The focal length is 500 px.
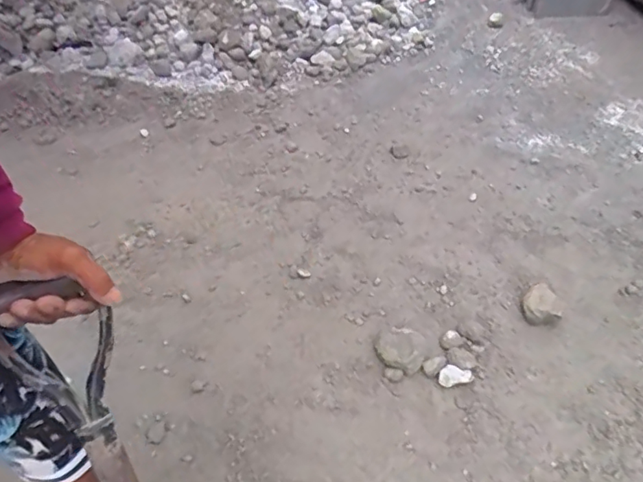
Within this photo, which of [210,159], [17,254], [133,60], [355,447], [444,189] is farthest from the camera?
[133,60]

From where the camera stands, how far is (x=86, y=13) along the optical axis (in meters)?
2.488

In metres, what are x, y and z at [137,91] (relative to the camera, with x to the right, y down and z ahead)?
(-0.813, -0.661, 2.198)

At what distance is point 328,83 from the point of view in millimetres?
2358

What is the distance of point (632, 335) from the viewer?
1.295m

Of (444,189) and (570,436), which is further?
(444,189)

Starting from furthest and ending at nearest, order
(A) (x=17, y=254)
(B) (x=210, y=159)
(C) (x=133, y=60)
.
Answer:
(C) (x=133, y=60) > (B) (x=210, y=159) > (A) (x=17, y=254)

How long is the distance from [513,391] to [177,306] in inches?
35.48

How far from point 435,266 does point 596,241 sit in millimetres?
528

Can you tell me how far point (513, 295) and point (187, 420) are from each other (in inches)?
35.02

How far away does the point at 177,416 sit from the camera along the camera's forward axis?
1134mm

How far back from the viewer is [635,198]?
5.470 feet

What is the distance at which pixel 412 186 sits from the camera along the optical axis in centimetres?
175.4

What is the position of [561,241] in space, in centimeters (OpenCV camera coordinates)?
(74.0, 0.1, 154.1)

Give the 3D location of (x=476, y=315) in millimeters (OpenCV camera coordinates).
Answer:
(411, 198, 1322)

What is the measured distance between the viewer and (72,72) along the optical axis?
2282mm

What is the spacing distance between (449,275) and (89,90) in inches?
70.55

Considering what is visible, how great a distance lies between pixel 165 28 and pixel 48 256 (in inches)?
90.15

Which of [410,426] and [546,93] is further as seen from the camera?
[546,93]

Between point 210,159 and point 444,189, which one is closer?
point 444,189

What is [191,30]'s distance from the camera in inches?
95.90

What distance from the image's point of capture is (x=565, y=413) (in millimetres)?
1139

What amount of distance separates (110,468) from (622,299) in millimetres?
1369
